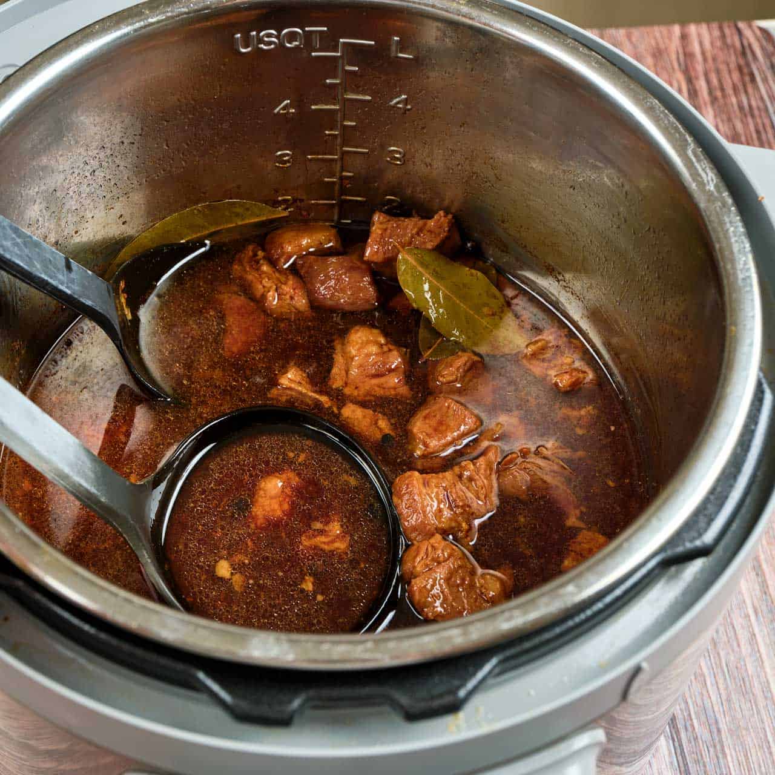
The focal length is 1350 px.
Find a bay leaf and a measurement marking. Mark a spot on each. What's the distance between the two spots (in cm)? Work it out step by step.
Bay leaf: at (198, 224), depth ≈ 50.5 cm
Measurement marking: at (341, 126), depth ≈ 49.3 cm
Offset across the image ≈ 6.4 cm
Depth offset = 50.5 − 49.3 = 1.2 cm
Distance = √(offset across the image² + depth offset²) = √(6.4² + 1.2²) = 6.5 cm
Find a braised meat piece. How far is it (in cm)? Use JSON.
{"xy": [450, 581], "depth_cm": 41.5}
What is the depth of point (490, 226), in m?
0.510
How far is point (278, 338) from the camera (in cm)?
48.7
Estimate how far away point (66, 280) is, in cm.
44.0
